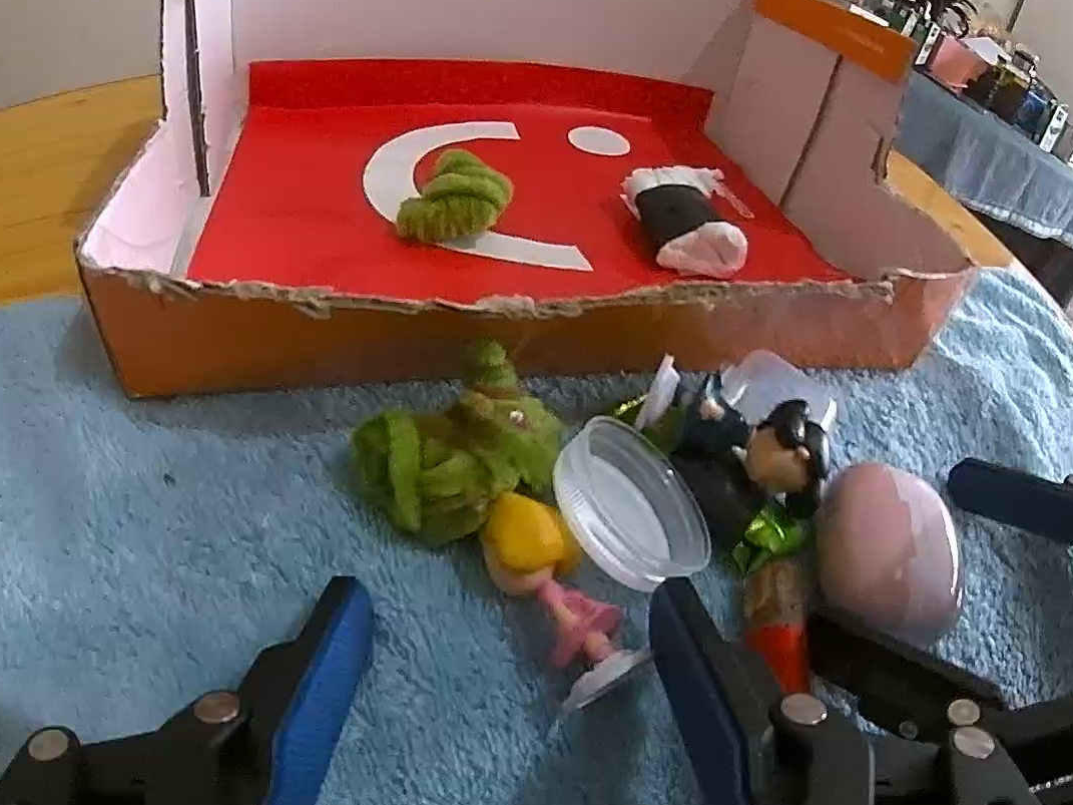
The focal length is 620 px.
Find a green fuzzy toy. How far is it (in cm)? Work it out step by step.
Position in the image: (433, 467)
Edges: (382, 510), (534, 399)
Span in pixels = √((534 - 382)² + (510 - 399)²) = 188 px
Actual span ≈ 4.0 cm
Distance from the camera = focal length × actual span / span in pixels = 620 × 4.0 / 188 = 13.2 cm
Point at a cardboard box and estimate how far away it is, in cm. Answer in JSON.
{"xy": [799, 83], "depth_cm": 24.7}
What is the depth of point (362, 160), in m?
0.24
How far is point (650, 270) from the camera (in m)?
0.21
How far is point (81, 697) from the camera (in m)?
0.10
